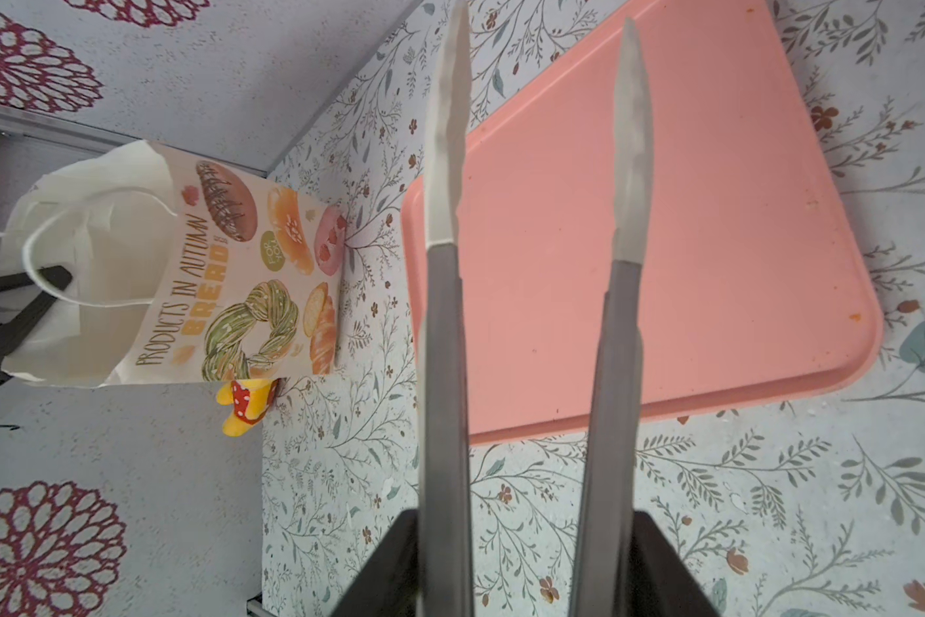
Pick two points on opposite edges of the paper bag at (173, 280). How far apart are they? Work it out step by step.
Real span ≈ 20.1 cm
Opposite edges: (168, 148), (177, 382)
Span in pixels = sqrt((177 - 168)^2 + (382 - 148)^2) = 234 px
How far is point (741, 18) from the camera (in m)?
0.272
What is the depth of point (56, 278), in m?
0.409
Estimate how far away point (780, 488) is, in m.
0.245
